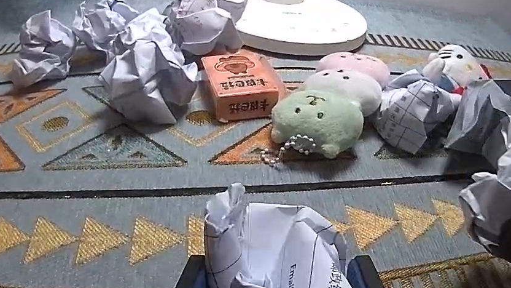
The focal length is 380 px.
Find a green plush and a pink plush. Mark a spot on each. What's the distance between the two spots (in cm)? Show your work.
Green plush: at (323, 122), depth: about 19.9 cm
Pink plush: at (365, 63), depth: about 24.9 cm
Gap in the image plane: about 5.9 cm
Depth gap = 24.9 - 19.9 = 5.0 cm
Total distance = sqrt(gap in the image plane^2 + depth gap^2) = sqrt(5.9^2 + 5.0^2) = 7.7 cm
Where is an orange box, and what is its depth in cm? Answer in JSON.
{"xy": [245, 85], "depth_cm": 23.0}
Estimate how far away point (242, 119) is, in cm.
23.6
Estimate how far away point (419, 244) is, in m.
0.177
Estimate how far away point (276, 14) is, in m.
0.340
